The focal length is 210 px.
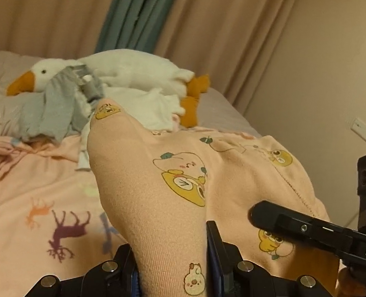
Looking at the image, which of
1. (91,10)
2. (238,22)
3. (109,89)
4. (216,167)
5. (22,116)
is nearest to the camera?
(216,167)

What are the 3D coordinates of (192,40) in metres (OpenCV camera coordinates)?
(0.063, -0.724, 1.271)

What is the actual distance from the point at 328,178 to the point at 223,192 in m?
1.301

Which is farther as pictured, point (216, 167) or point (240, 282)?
point (216, 167)

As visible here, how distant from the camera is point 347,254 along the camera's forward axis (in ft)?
0.299

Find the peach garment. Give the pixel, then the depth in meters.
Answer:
(180, 185), 0.102 meters

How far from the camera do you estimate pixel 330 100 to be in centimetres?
111.7

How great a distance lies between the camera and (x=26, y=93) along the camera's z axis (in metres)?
0.557

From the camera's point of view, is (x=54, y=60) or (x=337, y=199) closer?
(x=54, y=60)

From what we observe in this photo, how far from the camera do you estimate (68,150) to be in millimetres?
490

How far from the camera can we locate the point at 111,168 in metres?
0.099

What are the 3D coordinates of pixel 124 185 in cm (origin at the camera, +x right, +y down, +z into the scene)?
(-2.6, 1.6, 9.1)

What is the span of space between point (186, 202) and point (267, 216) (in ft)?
0.221

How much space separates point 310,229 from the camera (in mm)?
110

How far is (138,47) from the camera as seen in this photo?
3.821 ft

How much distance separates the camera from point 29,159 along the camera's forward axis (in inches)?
17.52

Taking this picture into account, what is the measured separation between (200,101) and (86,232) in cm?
94.6

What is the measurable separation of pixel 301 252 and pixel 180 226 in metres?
0.102
